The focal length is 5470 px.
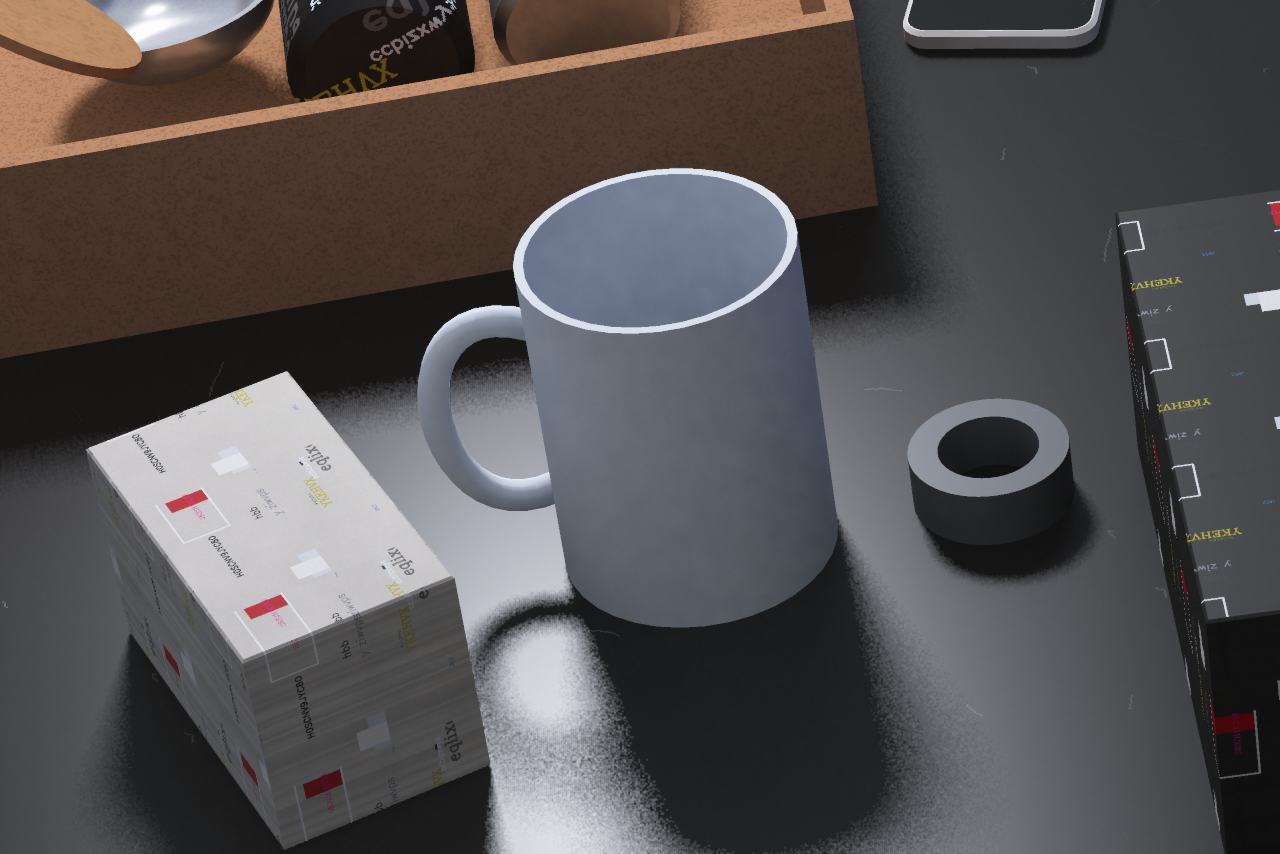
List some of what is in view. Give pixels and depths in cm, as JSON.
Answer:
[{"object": "bowl", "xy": [185, 34], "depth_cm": 197.4}, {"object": "box", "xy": [290, 608], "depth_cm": 160.2}]

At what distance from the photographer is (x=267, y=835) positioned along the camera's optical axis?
1.635 m

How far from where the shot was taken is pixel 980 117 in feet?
6.219

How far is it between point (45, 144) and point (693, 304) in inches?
13.23

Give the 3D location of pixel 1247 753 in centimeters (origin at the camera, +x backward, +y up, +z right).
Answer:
(-154.0, -9.2, 17.1)

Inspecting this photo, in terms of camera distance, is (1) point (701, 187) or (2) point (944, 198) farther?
(2) point (944, 198)

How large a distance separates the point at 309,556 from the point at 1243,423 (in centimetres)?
27.8

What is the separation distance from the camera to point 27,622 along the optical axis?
5.692 feet

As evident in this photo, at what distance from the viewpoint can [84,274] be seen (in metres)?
1.840

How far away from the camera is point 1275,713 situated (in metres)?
1.532

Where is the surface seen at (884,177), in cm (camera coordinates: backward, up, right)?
(-187.3, 8.5, 8.4)

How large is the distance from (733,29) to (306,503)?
0.271 metres

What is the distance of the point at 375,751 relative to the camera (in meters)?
1.624

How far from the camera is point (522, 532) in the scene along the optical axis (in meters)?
1.739

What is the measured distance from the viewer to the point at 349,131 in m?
1.819

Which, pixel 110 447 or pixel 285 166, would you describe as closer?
pixel 110 447

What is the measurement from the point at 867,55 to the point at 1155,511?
0.310 m
